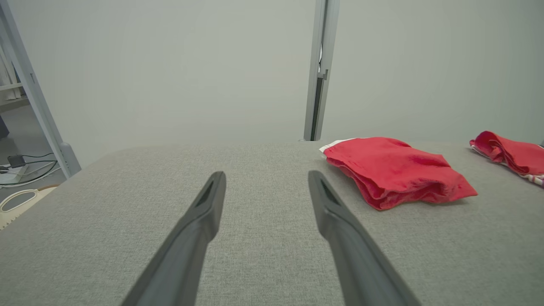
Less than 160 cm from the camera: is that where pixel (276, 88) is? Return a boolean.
True
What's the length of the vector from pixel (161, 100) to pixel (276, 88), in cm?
41.6 cm
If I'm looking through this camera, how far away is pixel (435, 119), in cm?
82.3 cm
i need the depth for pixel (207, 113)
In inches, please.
30.8 in
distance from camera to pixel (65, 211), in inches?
11.2 in
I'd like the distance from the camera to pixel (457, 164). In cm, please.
39.1 cm
